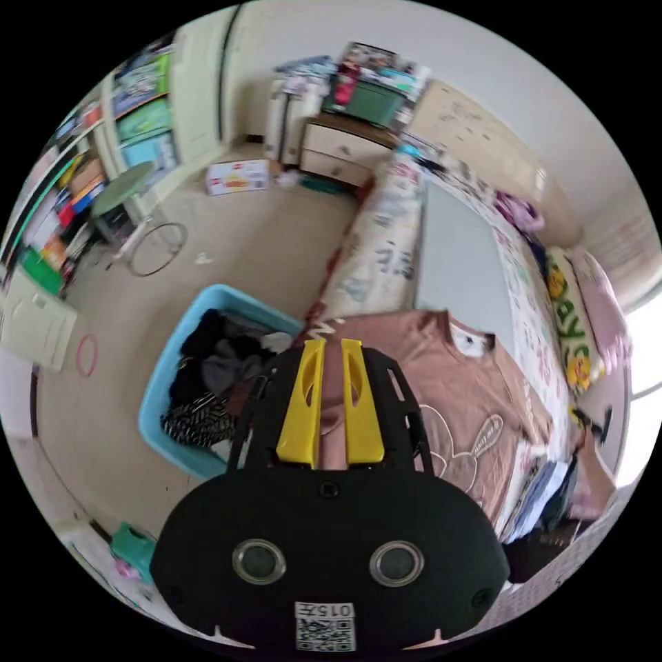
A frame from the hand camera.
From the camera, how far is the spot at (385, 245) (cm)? about 52.5 centimeters
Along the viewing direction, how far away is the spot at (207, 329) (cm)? about 60.3 centimeters
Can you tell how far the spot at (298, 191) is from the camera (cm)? about 118.5 centimeters
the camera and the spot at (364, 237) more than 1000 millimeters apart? nope
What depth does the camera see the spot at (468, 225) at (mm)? about 717 millimeters
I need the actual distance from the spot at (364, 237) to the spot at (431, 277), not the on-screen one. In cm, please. about 23.0 centimeters
